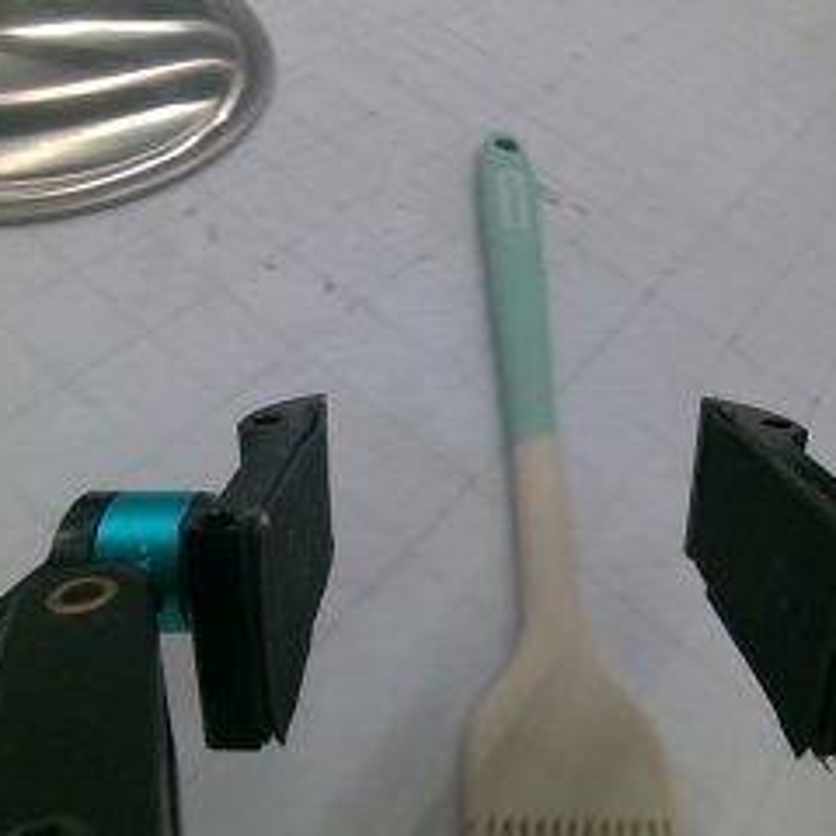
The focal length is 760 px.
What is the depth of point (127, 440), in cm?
14.2
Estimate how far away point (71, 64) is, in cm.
19.0
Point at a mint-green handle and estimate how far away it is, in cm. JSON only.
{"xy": [506, 182], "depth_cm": 20.1}
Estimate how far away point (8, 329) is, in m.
0.151
